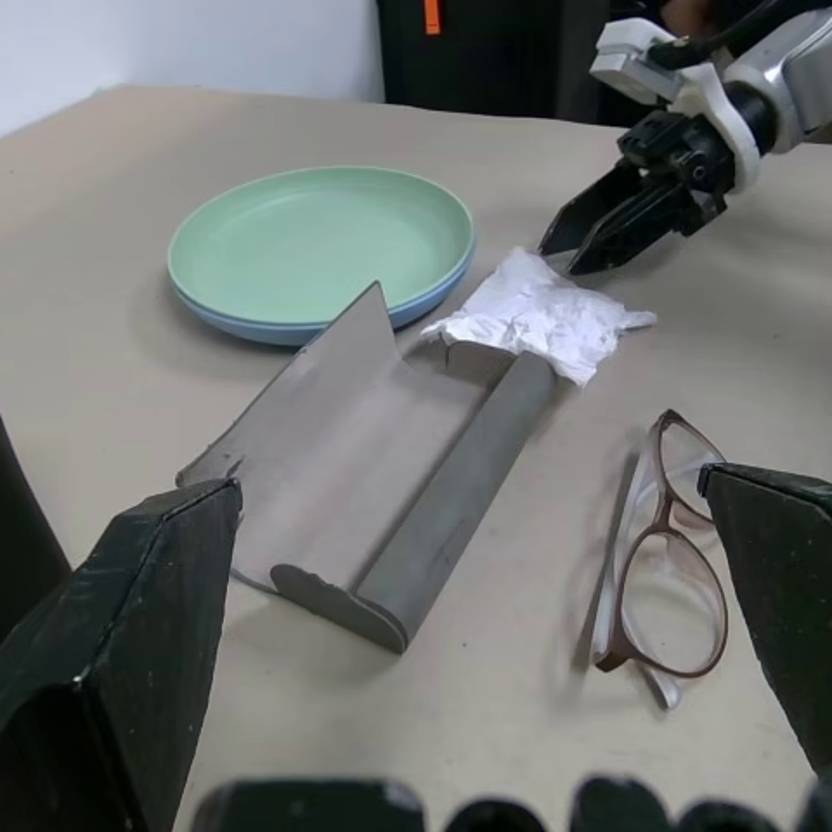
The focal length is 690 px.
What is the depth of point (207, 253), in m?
0.44
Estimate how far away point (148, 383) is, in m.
0.37
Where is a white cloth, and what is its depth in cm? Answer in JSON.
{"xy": [524, 311], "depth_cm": 34.9}
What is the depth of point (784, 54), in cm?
34.8
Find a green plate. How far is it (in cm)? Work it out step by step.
Location: (288, 247)
Endpoints: (168, 258), (472, 236)
Span in pixels = √((472 − 168)² + (258 − 236)²) = 305 px
Actual span ≈ 18.5 cm
Distance from the camera = focal length × actual span / span in pixels = 690 × 18.5 / 305 = 41.9 cm
